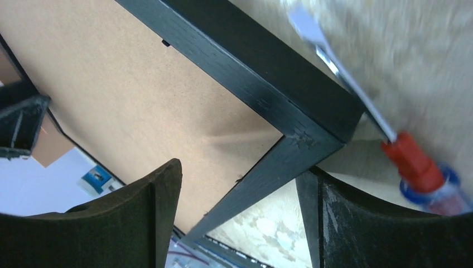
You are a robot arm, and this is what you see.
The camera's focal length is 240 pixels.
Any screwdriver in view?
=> Yep
